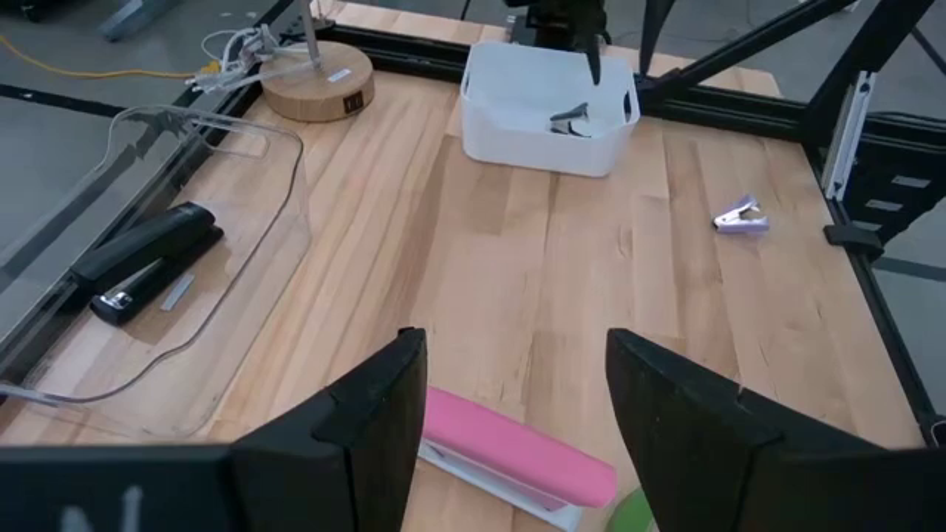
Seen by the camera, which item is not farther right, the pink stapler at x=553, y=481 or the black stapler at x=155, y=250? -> the black stapler
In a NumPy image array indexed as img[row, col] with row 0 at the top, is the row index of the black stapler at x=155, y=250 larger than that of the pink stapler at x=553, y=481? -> no
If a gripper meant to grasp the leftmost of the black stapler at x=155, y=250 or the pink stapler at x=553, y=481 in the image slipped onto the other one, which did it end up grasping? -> the pink stapler
